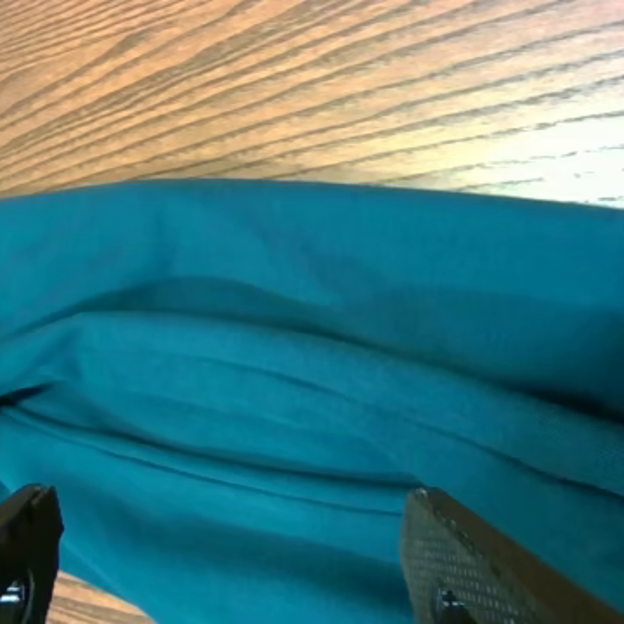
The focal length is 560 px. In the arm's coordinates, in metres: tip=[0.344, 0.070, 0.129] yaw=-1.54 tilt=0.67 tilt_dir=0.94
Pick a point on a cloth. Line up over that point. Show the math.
Cloth: at (231, 356)
Where the gripper would land: (411, 402)
Offset right in the picture ≈ -0.074 m
Offset up in the picture ≈ 0.011 m
Picture right, in the arm's axes = (cos(yaw), sin(yaw)) = (cos(-1.54), sin(-1.54)) = (0.031, -1.000)
Picture up, in the arm's axes = (-sin(yaw), cos(yaw)) = (1.000, 0.031)
Move = offset right × picture right + offset up × picture up = -0.074 × (0.031, -1.000) + 0.011 × (1.000, 0.031) = (0.009, 0.074) m
Target = tip + move = (0.344, 0.070) + (0.009, 0.074) = (0.353, 0.144) m
Distance to move = √(0.009² + 0.074²) = 0.075 m
Already lined up (within 0.02 m)? 0.075 ≥ 0.02, so no
